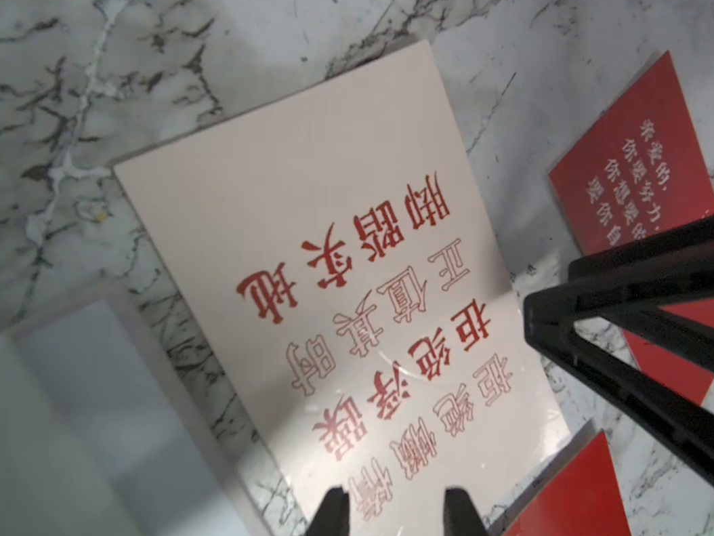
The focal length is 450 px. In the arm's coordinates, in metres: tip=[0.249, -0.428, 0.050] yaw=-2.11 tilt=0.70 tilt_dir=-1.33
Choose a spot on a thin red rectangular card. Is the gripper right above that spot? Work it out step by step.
Thin red rectangular card: at (633, 187)
Spot straight below the gripper: (325, 450)
Gap right in the picture ≈ 0.134 m
Gap up in the picture ≈ 0.076 m
Picture right, in the arm's axes = (cos(yaw), sin(yaw)) = (cos(-2.11), sin(-2.11)) = (-0.513, -0.858)
Picture up, in the arm's axes = (-sin(yaw), cos(yaw)) = (0.858, -0.513)
Move = gap right × picture right + gap up × picture up = 0.134 × (-0.513, -0.858) + 0.076 × (0.858, -0.513) = (-0.004, -0.154) m
Goal = tip + move = (0.249, -0.428) + (-0.004, -0.154) = (0.245, -0.582) m
Length of the move = √((-0.004)² + (-0.154)²) = 0.154 m
Lined up (within 0.02 m)? 0.154 ≥ 0.02, so no
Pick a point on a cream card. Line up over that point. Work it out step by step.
Cream card: at (313, 213)
Spot straight below the gripper: (325, 450)
Gap right in the picture ≈ -0.005 m
Gap up in the picture ≈ 0.060 m
Picture right, in the arm's axes = (cos(yaw), sin(yaw)) = (cos(-2.11), sin(-2.11)) = (-0.513, -0.858)
Picture up, in the arm's axes = (-sin(yaw), cos(yaw)) = (0.858, -0.513)
Move = gap right × picture right + gap up × picture up = -0.005 × (-0.513, -0.858) + 0.060 × (0.858, -0.513) = (0.054, -0.026) m
Goal = tip + move = (0.249, -0.428) + (0.054, -0.026) = (0.303, -0.454) m
Length of the move = √(0.054² + (-0.026)²) = 0.060 m
Lined up before the move (within 0.02 m)? 0.060 ≥ 0.02, so no
